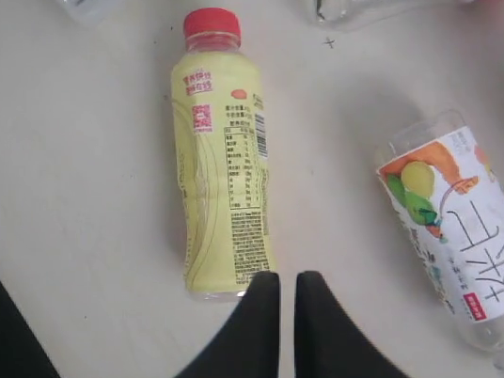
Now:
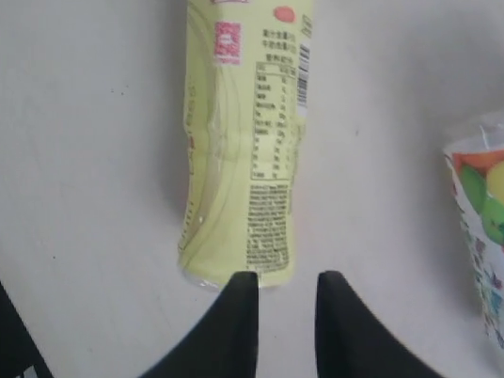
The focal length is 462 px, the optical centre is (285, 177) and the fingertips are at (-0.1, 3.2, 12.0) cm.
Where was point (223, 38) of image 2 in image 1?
[198, 115]
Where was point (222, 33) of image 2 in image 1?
[197, 112]
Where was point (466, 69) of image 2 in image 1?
[381, 113]
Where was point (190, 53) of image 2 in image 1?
[177, 132]
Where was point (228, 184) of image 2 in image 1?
[214, 216]
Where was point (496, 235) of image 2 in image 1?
[419, 219]
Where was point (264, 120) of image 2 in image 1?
[235, 166]
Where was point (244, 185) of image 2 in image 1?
[226, 214]
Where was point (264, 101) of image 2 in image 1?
[233, 152]
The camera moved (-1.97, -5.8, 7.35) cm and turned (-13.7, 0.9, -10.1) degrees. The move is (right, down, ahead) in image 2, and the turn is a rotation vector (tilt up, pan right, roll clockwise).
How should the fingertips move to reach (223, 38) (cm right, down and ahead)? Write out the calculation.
In image 1: (198, 115)
Lens distortion: small
Without the rotation = (198, 115) rotated by (13.7, -0.9, 10.1) degrees = (208, -20)
Disparity in y = -20 - 38 = -58 px
Pixels from centre = -20 - 177 = -197 px
Depth = (focal length · move down - pixels from centre · move ahead) / disparity = (462 · (-5.8) - (-197) · 7.35) / (-58) = (-2679.6 - (-1447.95)) / (-58) = -1231.65 / (-58) = 21.2 cm
Right of the camera = (x - centre x) · depth / focal length = (223 - 285) · 21.2 / 462 = -2.8 cm
Down from the camera = (y - centre y) · depth / focal length = (38 - 177) · 21.2 / 462 = -6.4 cm
From the fingertips = (right, down, depth) - fingertips = (-2.8, -6.4, 21.2) - (-0.1, 3.2, 12.0) = (-2.7, -9.6, 9.2) cm
Would closing now pinch that exact spot? no
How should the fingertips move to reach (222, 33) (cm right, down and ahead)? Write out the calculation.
In image 1: (197, 112)
Lens distortion: small
Without the rotation = (197, 112) rotated by (13.7, -0.9, 10.1) degrees = (207, -23)
Disparity in y = -23 - 33 = -56 px
Pixels from centre = -23 - 177 = -200 px
Depth = (focal length · move down - pixels from centre · move ahead) / disparity = (462 · (-5.8) - (-200) · 7.35) / (-56) = (-2679.6 - (-1470)) / (-56) = -1209.6 / (-56) = 21.6 cm
Right of the camera = (x - centre x) · depth / focal length = (222 - 285) · 21.6 / 462 = -2.9 cm
Down from the camera = (y - centre y) · depth / focal length = (33 - 177) · 21.6 / 462 = -6.7 cm
From the fingertips = (right, down, depth) - fingertips = (-2.9, -6.7, 21.6) - (-0.1, 3.2, 12.0) = (-2.8, -9.9, 9.6) cm
Would closing now pinch that exact spot? no
